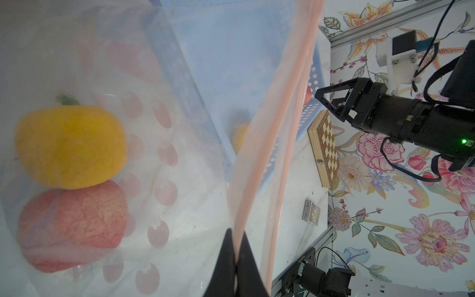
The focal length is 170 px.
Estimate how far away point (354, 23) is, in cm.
63.0
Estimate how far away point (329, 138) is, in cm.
58.6
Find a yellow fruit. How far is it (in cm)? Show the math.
Pixel: (70, 140)
Edges: (64, 106), (77, 188)
Span in pixels = √((77 − 64)² + (188 − 106)²) = 83 px
Real span ≈ 6.6 cm
Distance from the camera = focal length × real span / span in pixels = 170 × 6.6 / 83 = 13.5 cm
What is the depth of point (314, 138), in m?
0.533
